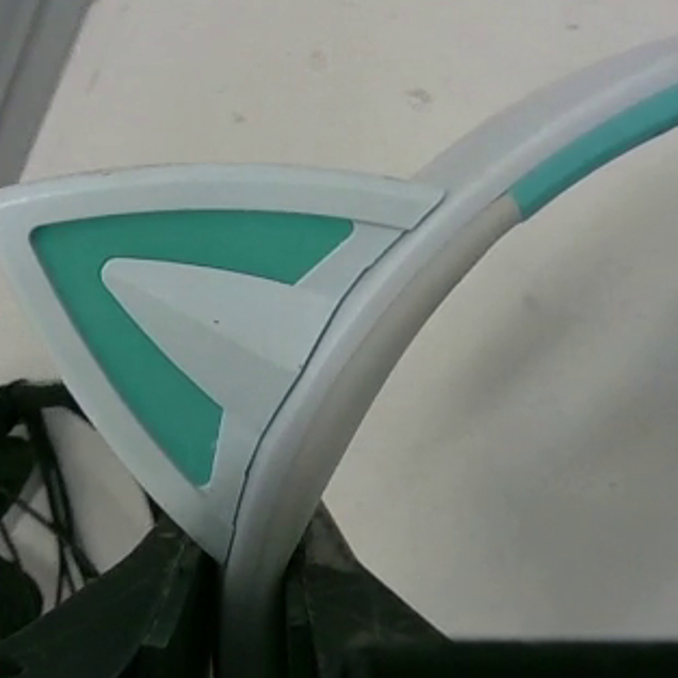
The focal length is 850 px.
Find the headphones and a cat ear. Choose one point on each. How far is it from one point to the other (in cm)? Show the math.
Headphones: at (228, 313), depth: about 10.1 cm
Cat ear: at (180, 291), depth: about 10.1 cm
Gap across the image: about 0.6 cm
Depth gap = 10.1 - 10.1 = 0.0 cm
Distance = sqrt(gap across the image^2 + depth gap^2) = sqrt(0.6^2 + 0.0^2) = 0.6 cm
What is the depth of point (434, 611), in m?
0.354
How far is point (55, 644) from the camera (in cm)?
8.1
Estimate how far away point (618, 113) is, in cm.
9.6
